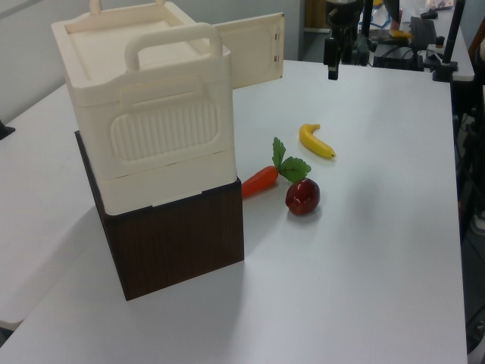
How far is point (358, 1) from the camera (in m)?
0.986
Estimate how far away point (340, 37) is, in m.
1.003
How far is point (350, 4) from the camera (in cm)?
98.5
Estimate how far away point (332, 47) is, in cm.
99.2
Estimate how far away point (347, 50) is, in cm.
110.1
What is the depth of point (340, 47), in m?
1.029
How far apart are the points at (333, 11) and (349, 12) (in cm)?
3.3
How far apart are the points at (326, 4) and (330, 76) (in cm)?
15.5
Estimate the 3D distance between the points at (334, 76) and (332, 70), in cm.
1.3
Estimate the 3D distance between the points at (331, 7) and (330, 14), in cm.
1.8
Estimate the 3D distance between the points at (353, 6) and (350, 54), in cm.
15.5
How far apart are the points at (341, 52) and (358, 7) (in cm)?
9.8
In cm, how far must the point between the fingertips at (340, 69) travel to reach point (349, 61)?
4.3
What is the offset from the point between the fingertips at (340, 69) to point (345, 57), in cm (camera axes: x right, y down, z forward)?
1.7, -3.4, 2.1
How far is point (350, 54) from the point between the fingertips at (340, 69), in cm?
4.7
